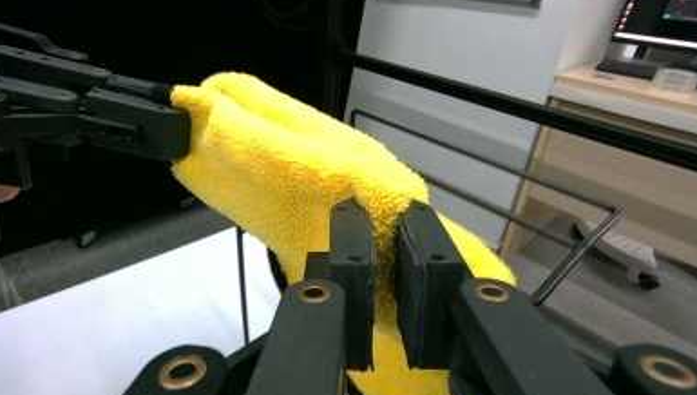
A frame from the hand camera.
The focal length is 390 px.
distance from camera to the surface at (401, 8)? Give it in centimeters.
149.7
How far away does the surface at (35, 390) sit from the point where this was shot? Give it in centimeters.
35.6
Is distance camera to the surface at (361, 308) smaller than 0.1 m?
yes
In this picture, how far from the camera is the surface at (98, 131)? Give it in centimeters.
16.0
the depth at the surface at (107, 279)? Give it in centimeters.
48.4
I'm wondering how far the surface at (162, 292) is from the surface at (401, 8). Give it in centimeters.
138.4
